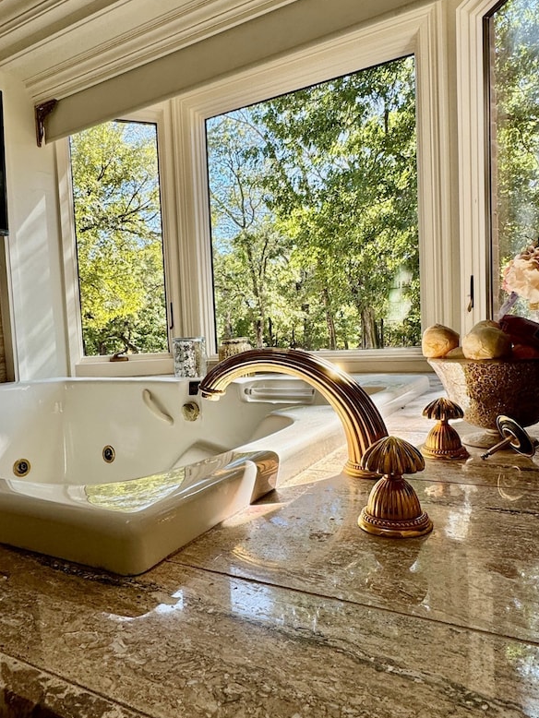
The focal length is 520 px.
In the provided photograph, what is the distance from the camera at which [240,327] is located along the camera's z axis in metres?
2.30

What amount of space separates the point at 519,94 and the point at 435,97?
12.9 inches

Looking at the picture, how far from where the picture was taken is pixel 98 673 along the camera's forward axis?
0.94ft

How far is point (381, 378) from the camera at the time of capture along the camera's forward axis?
1613 mm

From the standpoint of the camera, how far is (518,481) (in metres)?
0.63

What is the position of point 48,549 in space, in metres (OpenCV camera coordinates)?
(-0.19, 0.16, 0.45)

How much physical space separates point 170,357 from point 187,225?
0.60 metres

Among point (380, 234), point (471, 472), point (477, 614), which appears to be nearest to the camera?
point (477, 614)

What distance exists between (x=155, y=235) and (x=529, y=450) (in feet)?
6.85

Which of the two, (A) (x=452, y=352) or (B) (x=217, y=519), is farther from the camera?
(A) (x=452, y=352)

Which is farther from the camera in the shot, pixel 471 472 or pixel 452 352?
pixel 452 352

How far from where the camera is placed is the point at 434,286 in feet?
5.95

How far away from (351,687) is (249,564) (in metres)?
0.16

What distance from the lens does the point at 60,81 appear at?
7.32ft

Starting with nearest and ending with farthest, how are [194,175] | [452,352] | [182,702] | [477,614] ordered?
[182,702]
[477,614]
[452,352]
[194,175]

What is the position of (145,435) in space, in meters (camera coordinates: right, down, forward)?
(-0.44, 0.27, 1.83)

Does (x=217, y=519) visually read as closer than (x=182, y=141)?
Yes

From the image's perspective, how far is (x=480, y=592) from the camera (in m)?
0.37

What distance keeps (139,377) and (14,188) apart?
98 centimetres

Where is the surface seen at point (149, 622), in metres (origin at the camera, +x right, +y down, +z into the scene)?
(-0.08, 0.17, 0.34)

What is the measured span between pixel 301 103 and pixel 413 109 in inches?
18.0

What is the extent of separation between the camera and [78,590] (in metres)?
0.39

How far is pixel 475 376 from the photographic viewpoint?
76 cm
